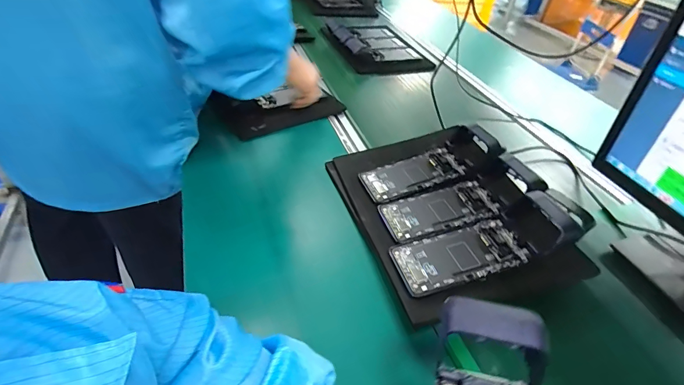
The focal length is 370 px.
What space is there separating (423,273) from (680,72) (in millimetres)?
418

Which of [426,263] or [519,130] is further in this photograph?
[519,130]

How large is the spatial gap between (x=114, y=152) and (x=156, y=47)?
0.19 metres

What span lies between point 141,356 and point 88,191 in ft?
1.47

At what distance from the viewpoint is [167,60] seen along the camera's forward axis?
505 mm

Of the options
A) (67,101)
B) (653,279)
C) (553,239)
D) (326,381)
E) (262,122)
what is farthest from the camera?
(262,122)

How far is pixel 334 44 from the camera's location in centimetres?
113.5

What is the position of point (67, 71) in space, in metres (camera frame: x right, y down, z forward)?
(-0.348, -0.154, 0.474)

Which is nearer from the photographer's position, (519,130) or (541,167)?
(541,167)

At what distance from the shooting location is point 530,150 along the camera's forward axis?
2.609 feet

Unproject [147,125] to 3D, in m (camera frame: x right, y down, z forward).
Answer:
(-0.292, -0.101, 0.560)

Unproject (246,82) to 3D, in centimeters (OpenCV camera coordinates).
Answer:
(-13.1, -15.0, 51.2)

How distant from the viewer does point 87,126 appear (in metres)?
0.53

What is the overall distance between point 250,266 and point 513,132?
71.4cm

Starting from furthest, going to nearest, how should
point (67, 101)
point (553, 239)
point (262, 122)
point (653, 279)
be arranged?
point (262, 122)
point (653, 279)
point (67, 101)
point (553, 239)

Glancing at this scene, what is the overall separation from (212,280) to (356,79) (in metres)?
0.62

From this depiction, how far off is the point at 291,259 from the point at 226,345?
389mm

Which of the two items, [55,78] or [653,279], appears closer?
[55,78]

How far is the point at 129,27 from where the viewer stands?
436mm

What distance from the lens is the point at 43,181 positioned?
571mm

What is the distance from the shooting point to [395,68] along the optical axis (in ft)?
3.63

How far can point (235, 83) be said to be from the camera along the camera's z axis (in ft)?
1.67

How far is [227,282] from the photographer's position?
702mm
